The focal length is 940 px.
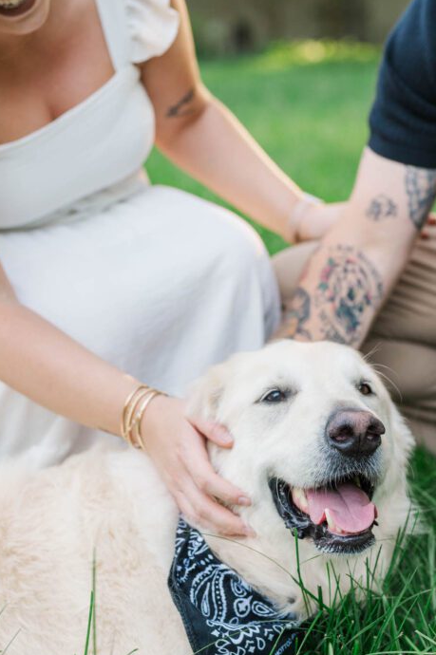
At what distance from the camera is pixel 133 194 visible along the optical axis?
10.2 ft

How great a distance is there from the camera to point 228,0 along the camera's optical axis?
18110 millimetres

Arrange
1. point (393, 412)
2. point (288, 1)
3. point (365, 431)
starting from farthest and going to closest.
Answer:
point (288, 1) > point (393, 412) > point (365, 431)

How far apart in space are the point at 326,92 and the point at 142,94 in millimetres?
7353

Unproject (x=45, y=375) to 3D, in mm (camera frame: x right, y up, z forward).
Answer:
(-436, -121, 2402)

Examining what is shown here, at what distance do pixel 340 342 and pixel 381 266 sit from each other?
0.85 ft

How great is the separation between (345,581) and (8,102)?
5.32 ft

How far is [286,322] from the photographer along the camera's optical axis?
9.59 feet

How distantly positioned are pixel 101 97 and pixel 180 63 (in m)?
0.38

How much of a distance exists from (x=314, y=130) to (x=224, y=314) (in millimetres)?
5242

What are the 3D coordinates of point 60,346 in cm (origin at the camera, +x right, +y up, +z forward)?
(-40, -5, 239)

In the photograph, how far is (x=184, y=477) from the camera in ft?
7.02

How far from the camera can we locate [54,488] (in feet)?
7.50

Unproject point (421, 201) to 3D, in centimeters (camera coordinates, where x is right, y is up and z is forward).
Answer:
(61, 38, 278)

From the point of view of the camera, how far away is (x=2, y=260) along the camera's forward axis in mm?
2739

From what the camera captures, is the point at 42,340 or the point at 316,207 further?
the point at 316,207

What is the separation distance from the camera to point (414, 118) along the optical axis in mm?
2725

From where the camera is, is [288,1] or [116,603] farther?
[288,1]

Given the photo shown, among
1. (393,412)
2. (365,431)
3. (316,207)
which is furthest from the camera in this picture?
(316,207)

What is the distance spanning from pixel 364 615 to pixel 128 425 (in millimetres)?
711

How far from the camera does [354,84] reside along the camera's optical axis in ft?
34.5

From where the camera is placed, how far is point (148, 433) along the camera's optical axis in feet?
7.36

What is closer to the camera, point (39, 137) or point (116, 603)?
point (116, 603)
